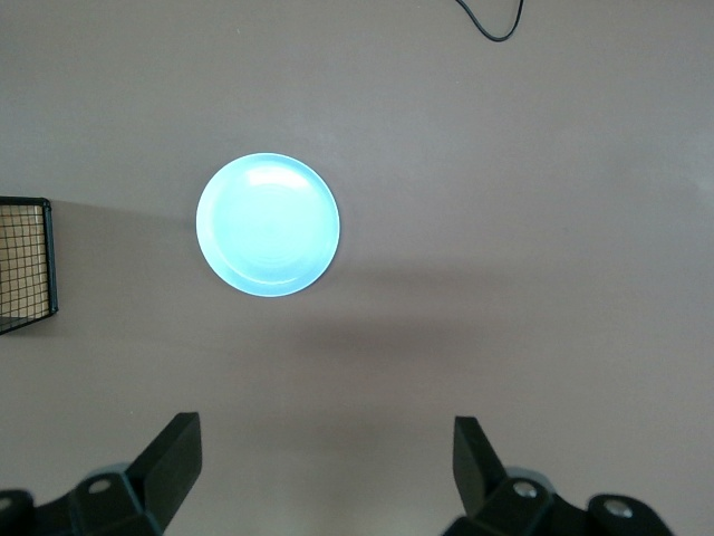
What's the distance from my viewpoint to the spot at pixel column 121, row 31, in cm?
Roughly 53.5 cm
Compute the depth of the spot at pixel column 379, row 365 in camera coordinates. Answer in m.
Roughly 0.608 m
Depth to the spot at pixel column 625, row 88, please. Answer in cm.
Roughly 55.0 cm
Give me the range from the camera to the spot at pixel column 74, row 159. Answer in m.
Roughly 0.559 m
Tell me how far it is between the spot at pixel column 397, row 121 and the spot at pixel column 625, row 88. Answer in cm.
Roughly 29.6 cm
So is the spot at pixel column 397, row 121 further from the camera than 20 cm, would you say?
Yes
